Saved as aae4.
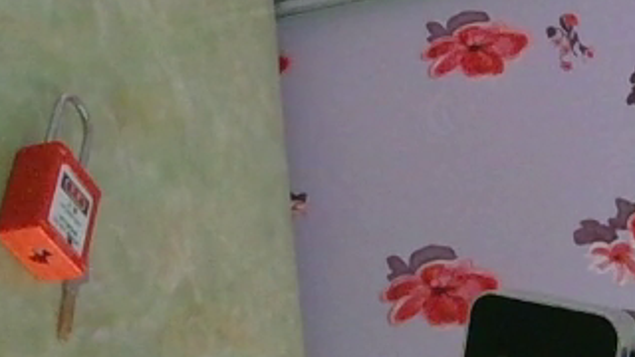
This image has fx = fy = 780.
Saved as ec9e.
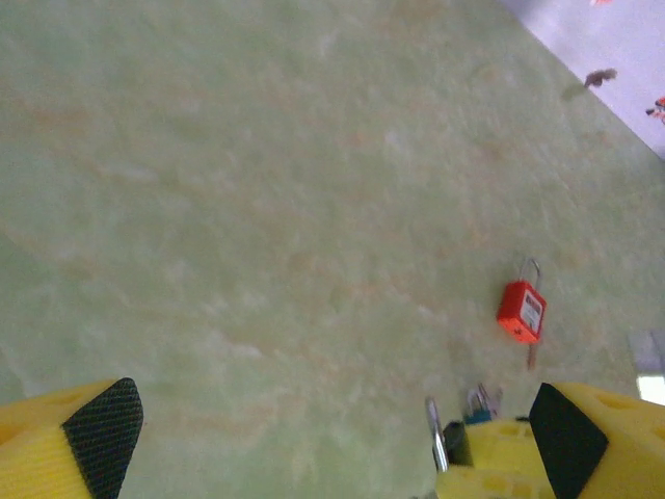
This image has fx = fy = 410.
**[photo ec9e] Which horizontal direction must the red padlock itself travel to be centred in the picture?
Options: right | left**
left

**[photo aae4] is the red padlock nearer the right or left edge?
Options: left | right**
left

